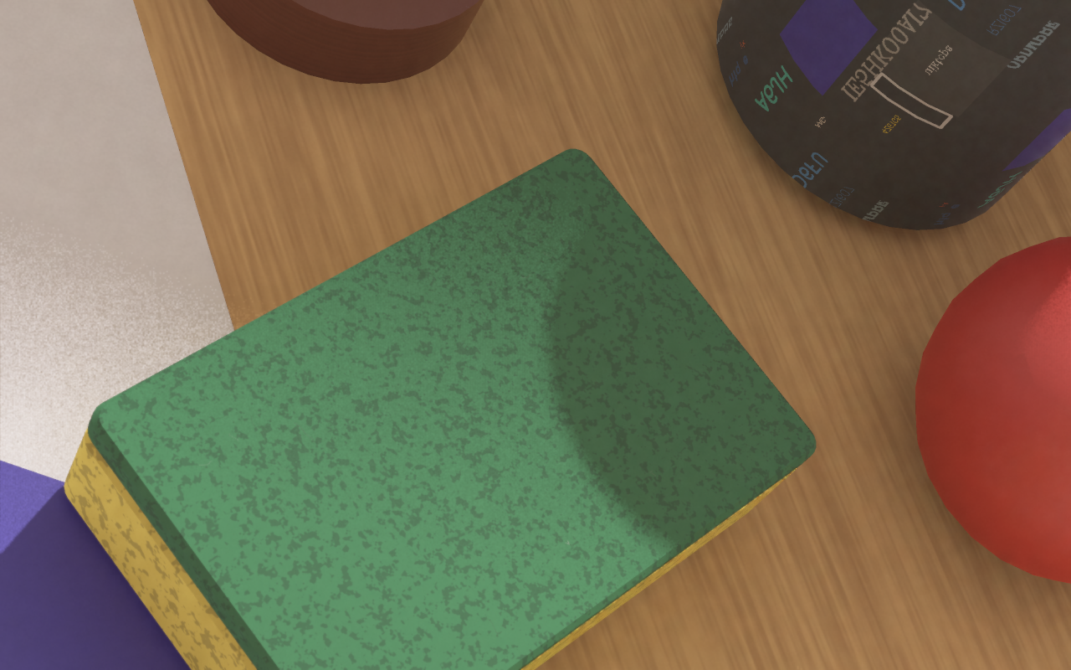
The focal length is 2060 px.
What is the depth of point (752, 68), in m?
0.437
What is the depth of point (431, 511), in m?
0.345
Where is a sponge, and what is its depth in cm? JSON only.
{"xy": [440, 446], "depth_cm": 35.2}
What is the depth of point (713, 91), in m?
0.454
